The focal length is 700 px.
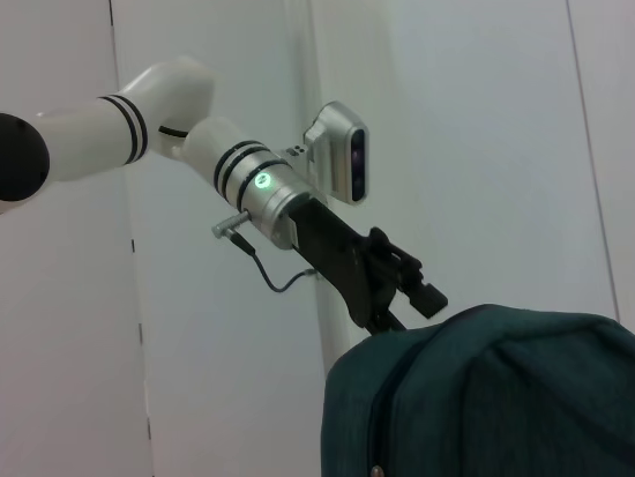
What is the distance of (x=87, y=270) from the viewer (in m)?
1.212

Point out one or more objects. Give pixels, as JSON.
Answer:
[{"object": "bag", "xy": [486, 411]}]

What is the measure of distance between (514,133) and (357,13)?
384mm

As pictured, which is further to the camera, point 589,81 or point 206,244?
point 206,244

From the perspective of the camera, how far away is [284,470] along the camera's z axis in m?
1.225

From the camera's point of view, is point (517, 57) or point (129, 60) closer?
point (517, 57)

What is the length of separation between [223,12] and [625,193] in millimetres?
870

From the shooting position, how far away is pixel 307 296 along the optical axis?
1231 mm

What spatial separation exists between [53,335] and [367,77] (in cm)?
67.5

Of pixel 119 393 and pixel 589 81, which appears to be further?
pixel 119 393

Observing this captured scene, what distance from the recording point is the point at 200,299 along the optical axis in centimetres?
122.3

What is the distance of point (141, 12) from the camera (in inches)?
49.95

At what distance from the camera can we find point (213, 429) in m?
1.215

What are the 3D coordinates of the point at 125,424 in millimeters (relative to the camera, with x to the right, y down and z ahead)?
(-323, 313, 1203)

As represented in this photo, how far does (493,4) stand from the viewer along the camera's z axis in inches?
29.58

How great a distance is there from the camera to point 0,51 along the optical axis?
1213 millimetres

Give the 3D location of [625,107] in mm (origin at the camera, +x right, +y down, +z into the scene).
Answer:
(274, -117, 618)

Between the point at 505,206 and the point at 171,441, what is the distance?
0.738 meters
